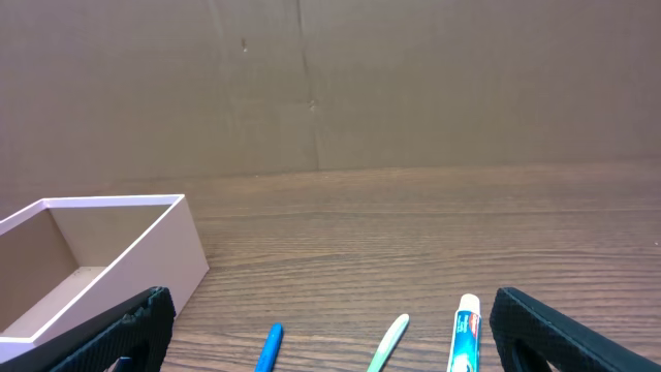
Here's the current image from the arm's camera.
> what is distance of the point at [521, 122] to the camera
From the lens, the point at [521, 122] is about 561 mm away.
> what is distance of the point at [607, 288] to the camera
From the lens, the point at [607, 288] is about 322 mm away.
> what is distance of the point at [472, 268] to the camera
From the lens, the point at [472, 268] is about 366 mm away.
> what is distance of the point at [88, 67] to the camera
From the lens, the point at [88, 67] is about 597 mm away.
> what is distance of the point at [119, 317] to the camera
From the lens, the point at [119, 317] is about 74 mm away.
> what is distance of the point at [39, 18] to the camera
From the lens, the point at [39, 18] is about 567 mm away.
